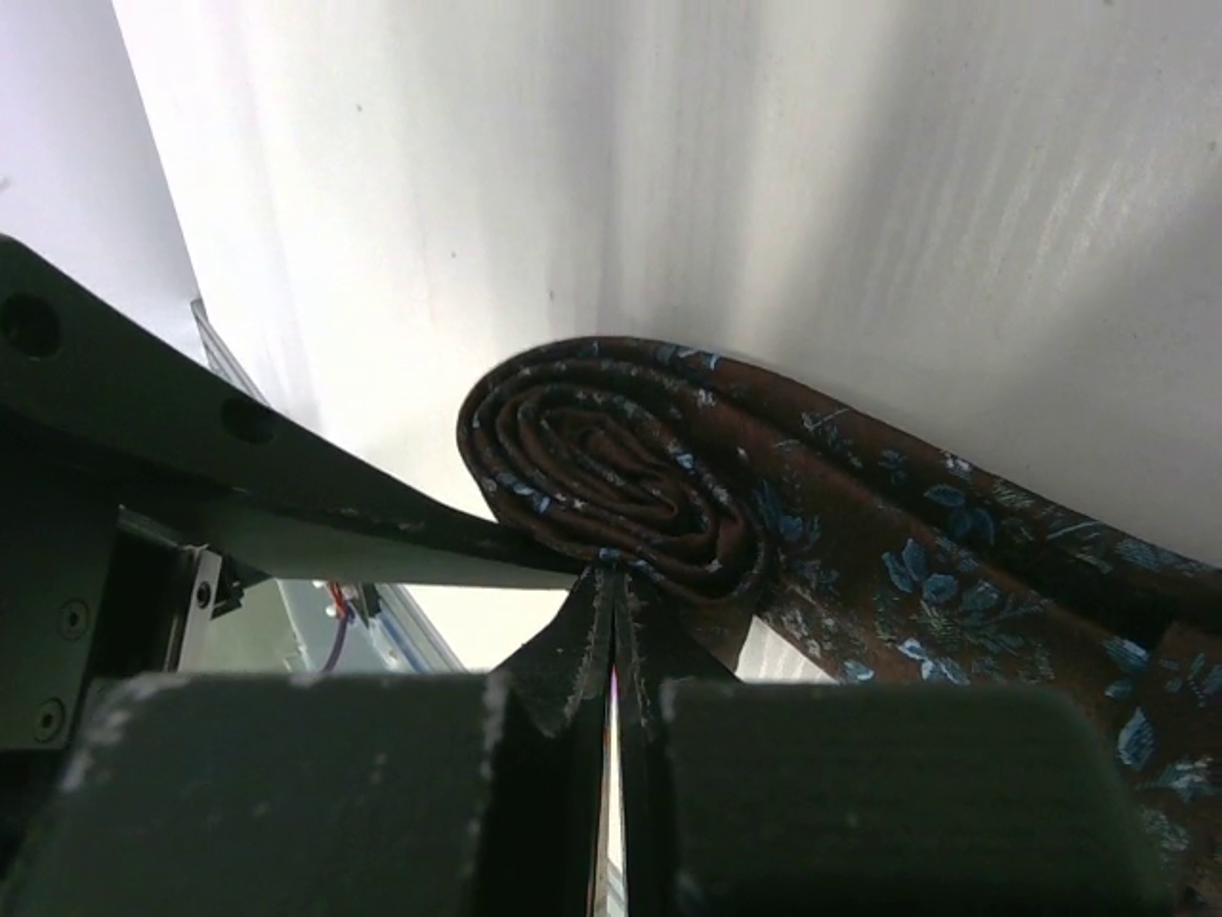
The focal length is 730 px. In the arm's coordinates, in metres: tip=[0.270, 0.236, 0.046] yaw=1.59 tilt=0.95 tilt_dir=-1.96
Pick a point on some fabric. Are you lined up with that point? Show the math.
Fabric: pixel (690, 467)
Where the gripper would land if lowered vertically: (678, 521)
Offset right in the picture ≈ -0.003 m
Offset up in the picture ≈ 0.010 m
Picture right, in the arm's axes = (cos(yaw), sin(yaw)) = (cos(1.59), sin(1.59)) = (-0.019, 1.000)
Picture up, in the arm's axes = (-sin(yaw), cos(yaw)) = (-1.000, -0.019)
Move = offset right · picture right + offset up · picture up = -0.003 · (-0.019, 1.000) + 0.010 · (-1.000, -0.019) = (-0.010, -0.003) m
Target = tip + move = (0.270, 0.236) + (-0.010, -0.003) = (0.260, 0.233) m
Distance to move = √((-0.010)² + (-0.003)²) = 0.010 m
Lined up (within 0.02 m)? 0.010 < 0.02, so yes
